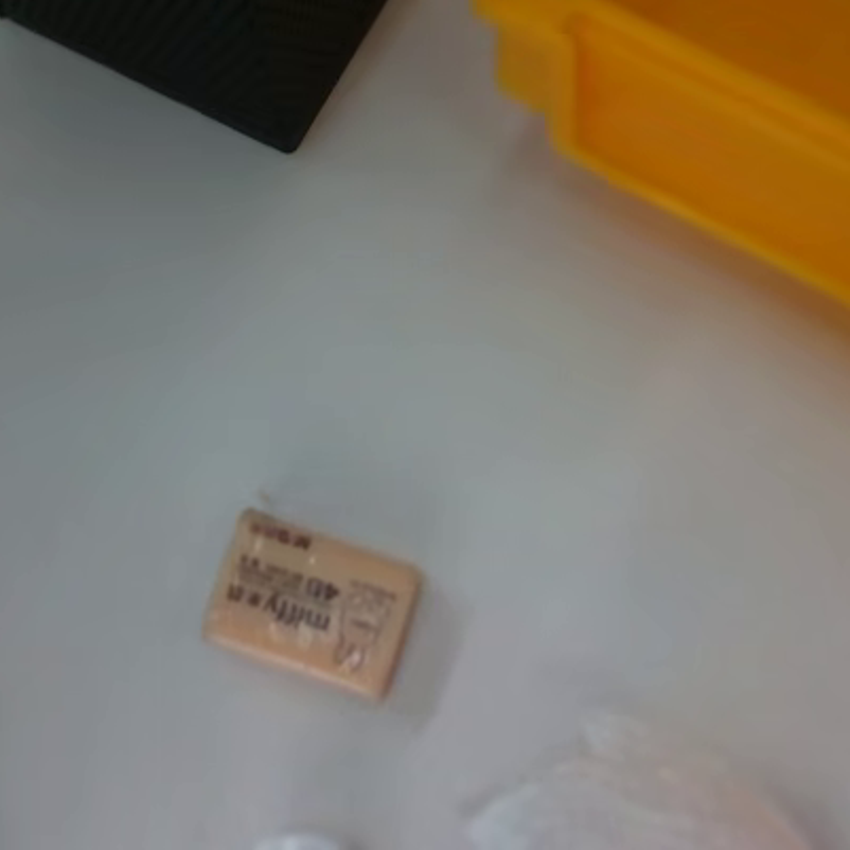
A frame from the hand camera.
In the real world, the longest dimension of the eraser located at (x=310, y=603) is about 3 cm.
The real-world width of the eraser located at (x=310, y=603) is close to 2 cm.
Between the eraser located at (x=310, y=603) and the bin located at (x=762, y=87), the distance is 11 cm.
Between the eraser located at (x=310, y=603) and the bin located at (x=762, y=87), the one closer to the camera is the bin.
